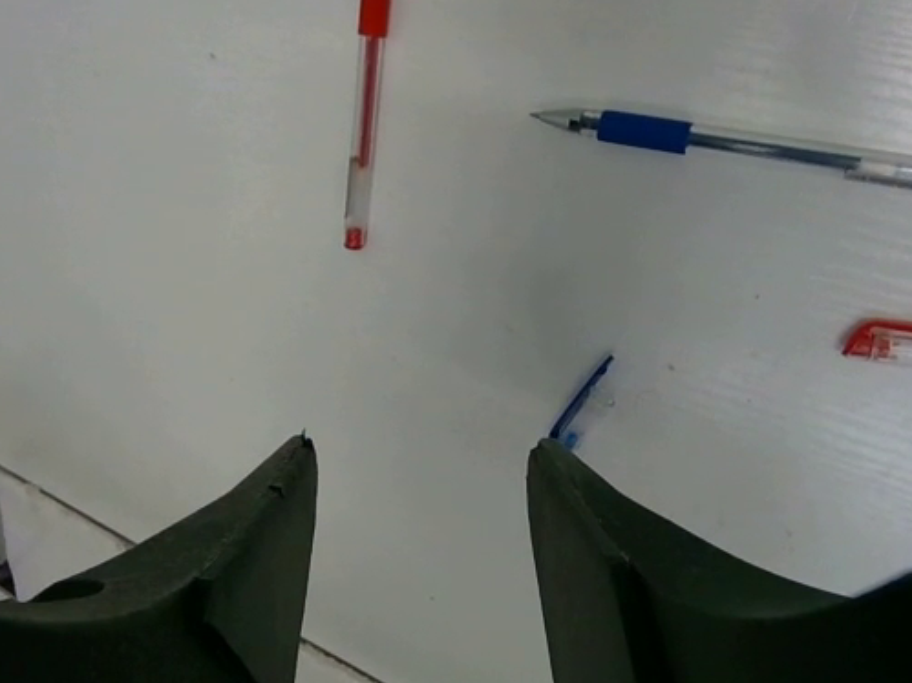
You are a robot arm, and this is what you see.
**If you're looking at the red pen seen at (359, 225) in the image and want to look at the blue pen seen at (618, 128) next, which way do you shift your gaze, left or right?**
right

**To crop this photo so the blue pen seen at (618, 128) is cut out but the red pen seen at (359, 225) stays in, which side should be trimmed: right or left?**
right

